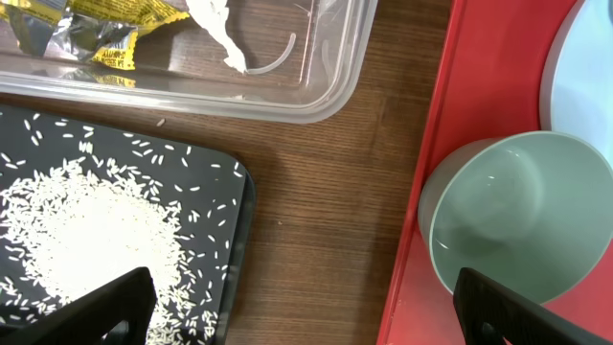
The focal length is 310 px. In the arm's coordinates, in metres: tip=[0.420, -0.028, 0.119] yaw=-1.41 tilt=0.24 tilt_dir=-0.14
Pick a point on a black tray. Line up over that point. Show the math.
Black tray: pixel (226, 180)
Going straight down, the gripper lands at: (292, 179)
Error right in the image ≈ -0.045 m
Error up in the image ≈ 0.001 m
Image right, in the arm's axes = (cos(yaw), sin(yaw)) = (cos(-1.41), sin(-1.41)) = (0.160, -0.987)
Image up, in the arm's axes = (-sin(yaw), cos(yaw)) = (0.987, 0.160)
Move = error right × image right + error up × image up = -0.045 × (0.160, -0.987) + 0.001 × (0.987, 0.160) = (-0.006, 0.045) m
Target = tip + move = (0.420, -0.028) + (-0.006, 0.045) = (0.414, 0.017) m
Distance to move = √((-0.006)² + 0.045²) = 0.045 m
Lined up before moving (within 0.02 m)? 0.045 ≥ 0.02, so no
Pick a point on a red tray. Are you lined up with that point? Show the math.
Red tray: pixel (501, 33)
Going straight down, the gripper lands at: (292, 179)
Error right in the image ≈ 0.139 m
Error up in the image ≈ 0.101 m
Image right, in the arm's axes = (cos(yaw), sin(yaw)) = (cos(-1.41), sin(-1.41)) = (0.160, -0.987)
Image up, in the arm's axes = (-sin(yaw), cos(yaw)) = (0.987, 0.160)
Move = error right × image right + error up × image up = 0.139 × (0.160, -0.987) + 0.101 × (0.987, 0.160) = (0.122, -0.121) m
Target = tip + move = (0.420, -0.028) + (0.122, -0.121) = (0.542, -0.149) m
Distance to move = √(0.122² + (-0.121)²) = 0.172 m
Lined up (within 0.02 m)? 0.172 ≥ 0.02, so no
